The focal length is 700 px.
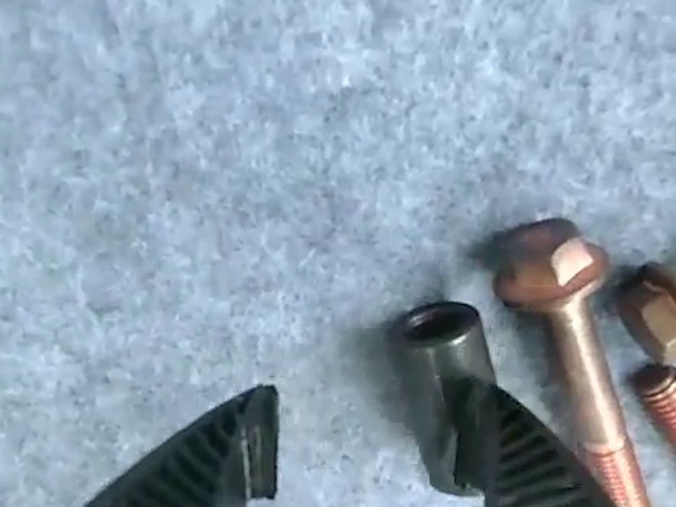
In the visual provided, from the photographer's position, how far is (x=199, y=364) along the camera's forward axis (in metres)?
0.15

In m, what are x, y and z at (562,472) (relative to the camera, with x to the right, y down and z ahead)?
(0.032, 0.031, 0.100)

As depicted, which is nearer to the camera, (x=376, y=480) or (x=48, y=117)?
(x=48, y=117)

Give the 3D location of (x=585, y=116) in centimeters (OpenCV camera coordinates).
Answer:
(4.9, -2.7, 13.9)

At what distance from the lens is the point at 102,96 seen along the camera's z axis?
12.8cm

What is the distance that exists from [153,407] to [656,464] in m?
0.11

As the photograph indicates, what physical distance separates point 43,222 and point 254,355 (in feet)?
0.16

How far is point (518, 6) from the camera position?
0.430 feet

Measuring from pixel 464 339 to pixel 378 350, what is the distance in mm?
32

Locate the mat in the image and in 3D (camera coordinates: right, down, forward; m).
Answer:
(96, 94), at (-0.043, -0.028, 0.128)

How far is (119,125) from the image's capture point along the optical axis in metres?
0.13

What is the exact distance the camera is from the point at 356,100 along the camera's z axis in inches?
5.23

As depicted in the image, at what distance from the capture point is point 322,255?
142 mm

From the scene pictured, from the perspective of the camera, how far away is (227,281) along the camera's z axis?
0.463 feet

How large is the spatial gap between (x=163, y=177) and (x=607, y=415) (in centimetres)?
10.0

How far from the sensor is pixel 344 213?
0.457ft
